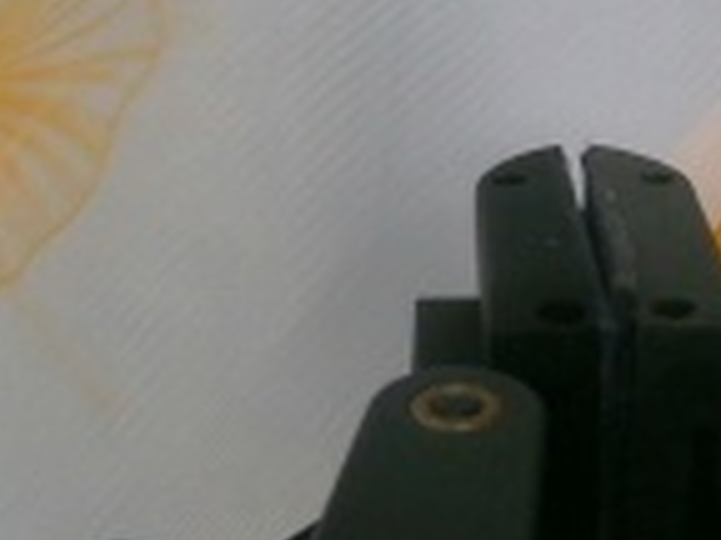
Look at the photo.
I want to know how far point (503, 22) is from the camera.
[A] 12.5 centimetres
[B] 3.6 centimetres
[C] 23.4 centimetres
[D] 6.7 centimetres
A
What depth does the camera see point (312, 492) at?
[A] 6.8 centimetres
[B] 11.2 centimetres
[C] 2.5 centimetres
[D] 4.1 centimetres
B
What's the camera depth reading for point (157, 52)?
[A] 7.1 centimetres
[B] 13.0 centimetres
B
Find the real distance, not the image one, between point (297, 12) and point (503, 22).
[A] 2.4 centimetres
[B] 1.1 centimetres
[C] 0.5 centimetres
A
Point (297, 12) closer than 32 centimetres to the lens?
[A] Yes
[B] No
A
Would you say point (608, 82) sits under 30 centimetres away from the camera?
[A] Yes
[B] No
A
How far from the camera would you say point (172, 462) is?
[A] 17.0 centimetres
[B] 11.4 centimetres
B
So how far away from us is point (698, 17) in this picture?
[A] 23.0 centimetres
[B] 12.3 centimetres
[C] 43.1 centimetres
B
